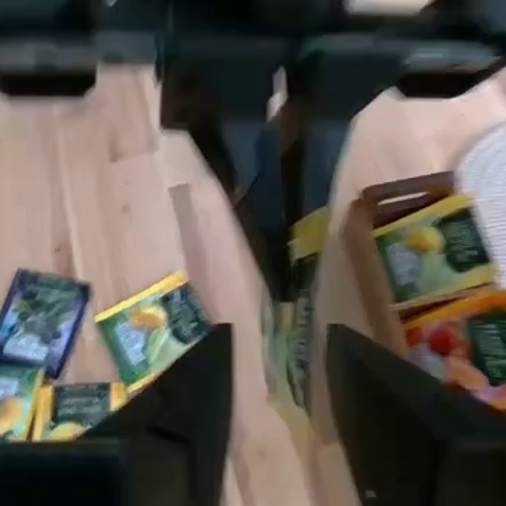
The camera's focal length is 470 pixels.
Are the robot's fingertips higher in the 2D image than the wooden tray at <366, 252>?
No.

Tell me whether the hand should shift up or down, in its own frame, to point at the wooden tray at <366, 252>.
Go down.

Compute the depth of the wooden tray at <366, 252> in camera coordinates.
Maybe 32.8 cm.

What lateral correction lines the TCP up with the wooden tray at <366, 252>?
Around 7.6 cm right.

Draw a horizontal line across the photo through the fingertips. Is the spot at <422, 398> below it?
Yes.

